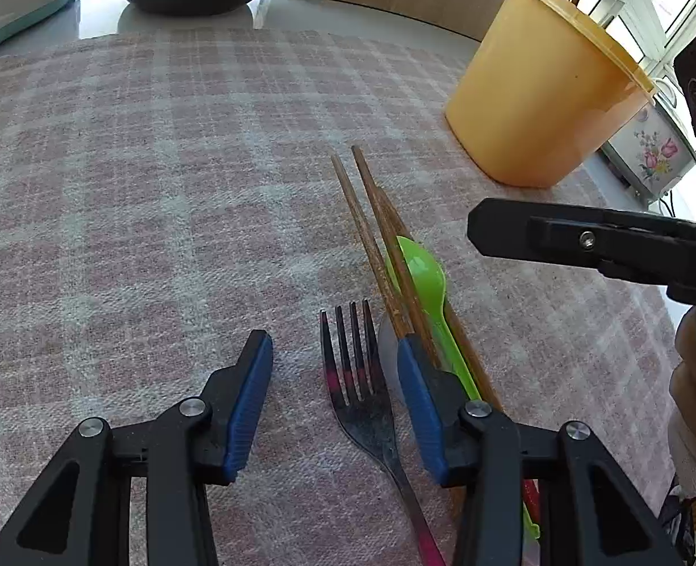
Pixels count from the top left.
> How far is the yellow tub located at <541, 104> to the spot at pixel <222, 204>? No need to be exact.
Around 199 mm.
> how far the metal fork located at <363, 394> from the spot at pixel <350, 205>
No need to be exact.
Around 93 mm.
> So how far is the spot at pixel <124, 134> from the spot at pixel <394, 28>? No need to be exact.
Around 361 mm.
> How much is the distance from the spot at pixel <583, 242> to the spot at pixel <609, 116>? No need to be exact.
Around 174 mm.
